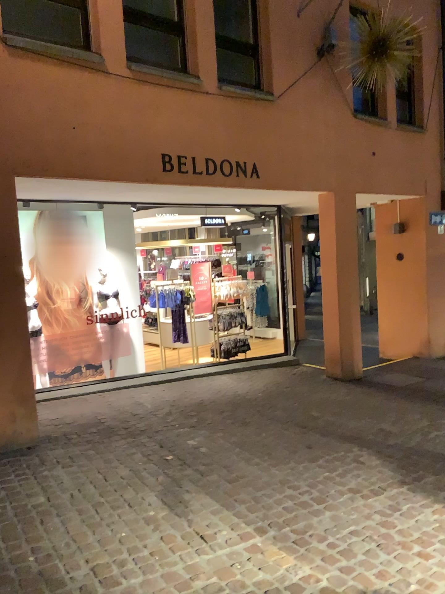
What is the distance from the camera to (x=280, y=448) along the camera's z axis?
4.11 metres

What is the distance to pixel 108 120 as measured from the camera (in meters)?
4.47

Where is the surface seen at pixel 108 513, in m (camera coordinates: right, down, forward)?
(-0.68, 1.33, 2.95)

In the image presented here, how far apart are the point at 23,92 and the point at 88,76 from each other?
2.08 feet

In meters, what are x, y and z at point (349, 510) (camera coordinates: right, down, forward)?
(0.81, 1.38, 3.08)

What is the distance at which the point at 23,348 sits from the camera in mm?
3998

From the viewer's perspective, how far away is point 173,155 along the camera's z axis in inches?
194

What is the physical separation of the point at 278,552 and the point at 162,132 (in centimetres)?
380

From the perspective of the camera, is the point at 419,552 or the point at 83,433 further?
the point at 83,433

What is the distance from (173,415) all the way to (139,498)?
1753mm

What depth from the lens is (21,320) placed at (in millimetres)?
3977

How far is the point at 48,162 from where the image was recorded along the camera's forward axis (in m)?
4.11

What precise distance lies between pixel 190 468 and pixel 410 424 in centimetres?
230

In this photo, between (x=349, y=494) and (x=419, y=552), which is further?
(x=349, y=494)

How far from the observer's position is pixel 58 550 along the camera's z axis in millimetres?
2559

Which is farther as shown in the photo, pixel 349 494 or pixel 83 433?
pixel 83 433

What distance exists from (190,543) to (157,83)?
403 centimetres

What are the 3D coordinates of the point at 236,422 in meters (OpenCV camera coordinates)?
(0.14, 1.27, 4.73)

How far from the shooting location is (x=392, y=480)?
11.6 ft

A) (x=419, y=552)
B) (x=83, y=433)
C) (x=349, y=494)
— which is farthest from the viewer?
(x=83, y=433)

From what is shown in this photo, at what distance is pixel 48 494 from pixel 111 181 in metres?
2.67

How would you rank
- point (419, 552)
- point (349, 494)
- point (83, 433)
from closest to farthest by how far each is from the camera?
point (419, 552) → point (349, 494) → point (83, 433)

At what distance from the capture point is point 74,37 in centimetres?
419
